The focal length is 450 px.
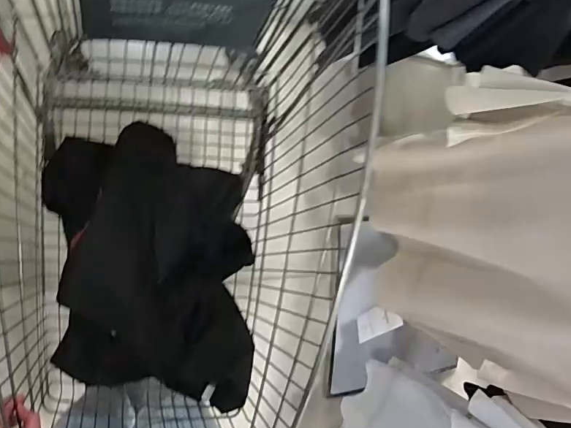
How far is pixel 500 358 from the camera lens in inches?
28.80

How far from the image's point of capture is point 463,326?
80.7 cm

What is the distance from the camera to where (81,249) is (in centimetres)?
65.1

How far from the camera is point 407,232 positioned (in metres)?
0.948

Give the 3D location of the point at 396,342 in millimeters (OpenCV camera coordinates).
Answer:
(433, 459, 1588)

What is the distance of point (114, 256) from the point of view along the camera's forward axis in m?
0.661

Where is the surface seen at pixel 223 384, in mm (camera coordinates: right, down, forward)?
(-93, 292, 729)

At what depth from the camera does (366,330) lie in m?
1.100

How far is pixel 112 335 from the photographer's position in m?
0.669

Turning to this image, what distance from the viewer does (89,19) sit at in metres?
0.540

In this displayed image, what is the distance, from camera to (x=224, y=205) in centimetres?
76.9

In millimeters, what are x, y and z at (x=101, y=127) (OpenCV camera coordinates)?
(-324, -158, 747)
